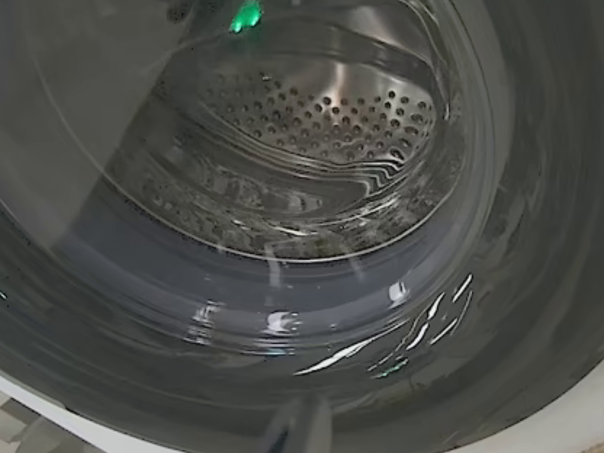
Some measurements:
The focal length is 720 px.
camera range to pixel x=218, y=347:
48 centimetres.
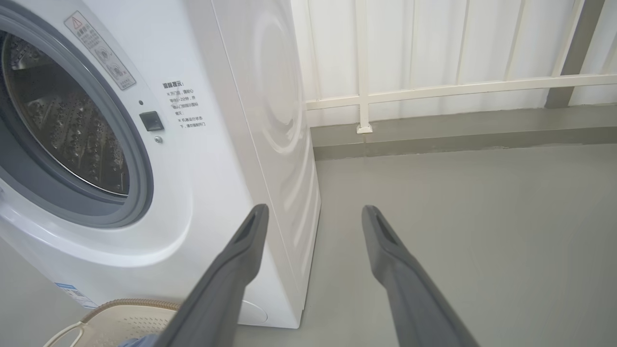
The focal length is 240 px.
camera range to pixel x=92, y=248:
42 centimetres.
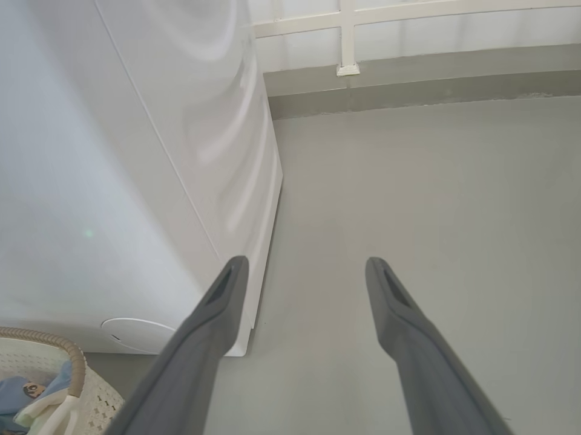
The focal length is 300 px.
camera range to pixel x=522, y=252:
44 centimetres.
